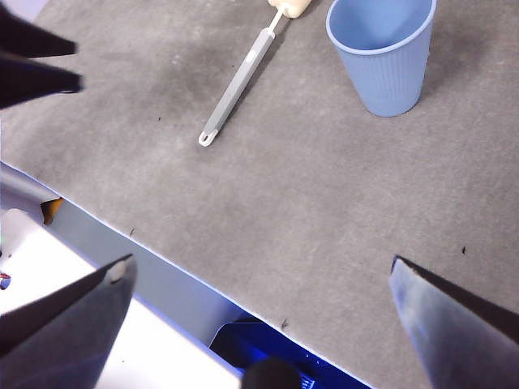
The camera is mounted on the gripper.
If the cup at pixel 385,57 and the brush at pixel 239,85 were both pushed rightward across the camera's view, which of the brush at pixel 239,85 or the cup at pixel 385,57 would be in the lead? the cup
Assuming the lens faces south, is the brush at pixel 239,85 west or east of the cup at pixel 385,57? east
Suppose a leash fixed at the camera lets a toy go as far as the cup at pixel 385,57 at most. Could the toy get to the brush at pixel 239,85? no
